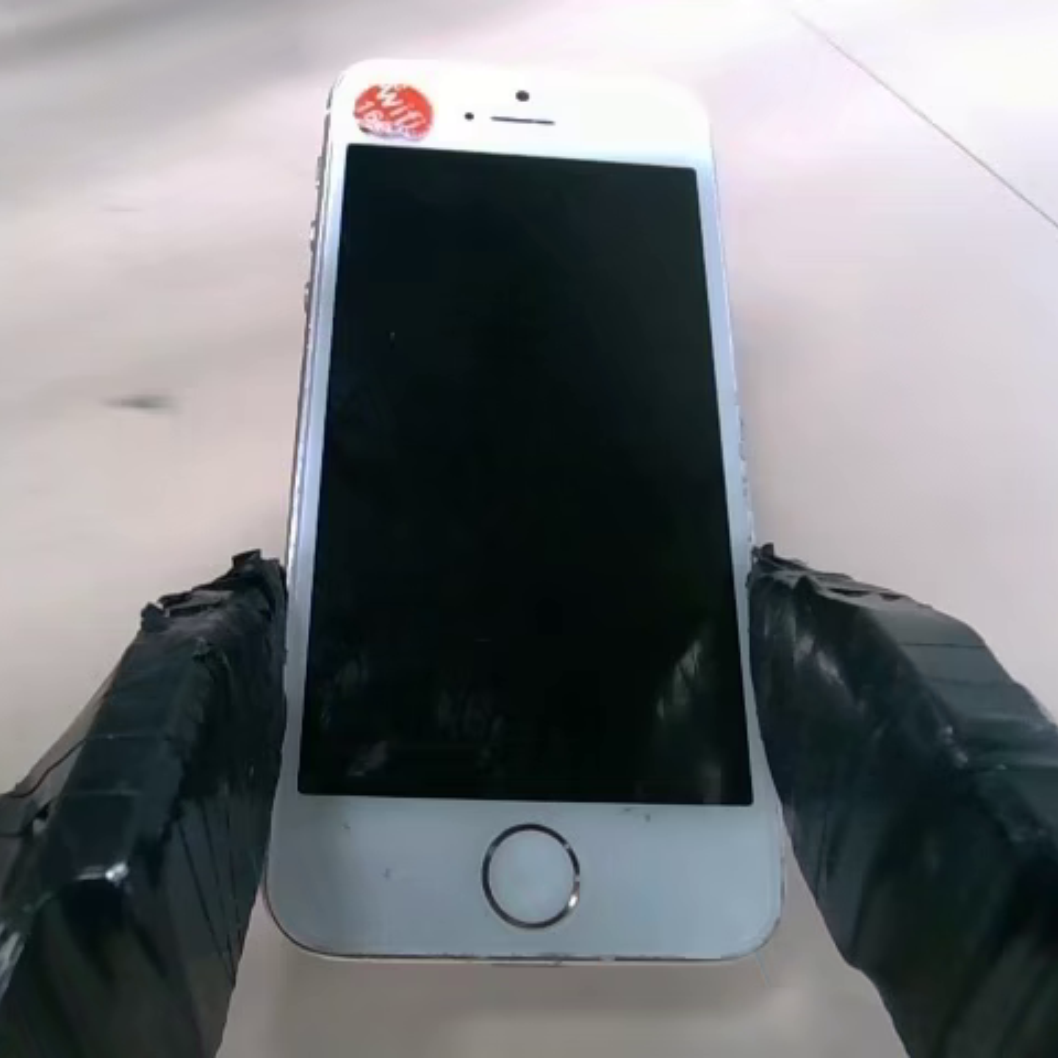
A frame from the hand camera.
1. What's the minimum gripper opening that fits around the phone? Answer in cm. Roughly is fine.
Around 6 centimeters.
